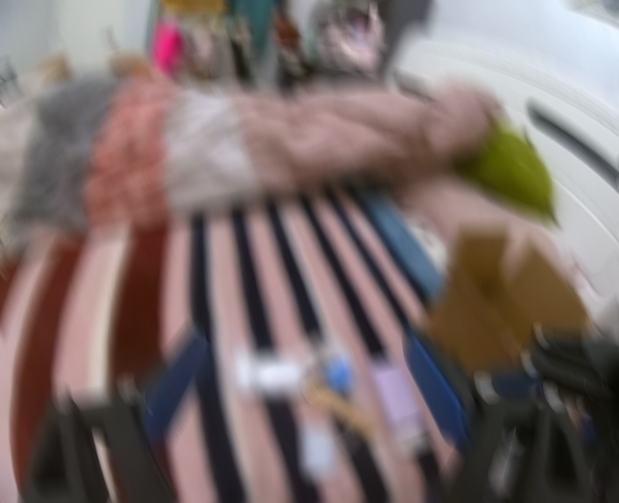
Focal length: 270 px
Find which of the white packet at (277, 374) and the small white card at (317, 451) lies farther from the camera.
white packet
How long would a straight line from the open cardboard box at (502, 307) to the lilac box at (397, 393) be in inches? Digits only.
8.6
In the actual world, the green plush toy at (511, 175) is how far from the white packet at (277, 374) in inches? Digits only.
28.4
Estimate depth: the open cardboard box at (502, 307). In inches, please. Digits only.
12.7
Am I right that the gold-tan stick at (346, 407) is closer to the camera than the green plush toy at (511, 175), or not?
yes
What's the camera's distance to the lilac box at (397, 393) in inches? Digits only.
10.0
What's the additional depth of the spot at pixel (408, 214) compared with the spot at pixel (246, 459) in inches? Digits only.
16.1
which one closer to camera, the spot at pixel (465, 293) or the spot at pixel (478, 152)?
spot at pixel (465, 293)
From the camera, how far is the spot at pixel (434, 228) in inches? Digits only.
22.3
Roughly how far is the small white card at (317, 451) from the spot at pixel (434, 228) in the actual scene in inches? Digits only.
20.2
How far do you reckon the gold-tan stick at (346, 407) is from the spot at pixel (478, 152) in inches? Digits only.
28.3
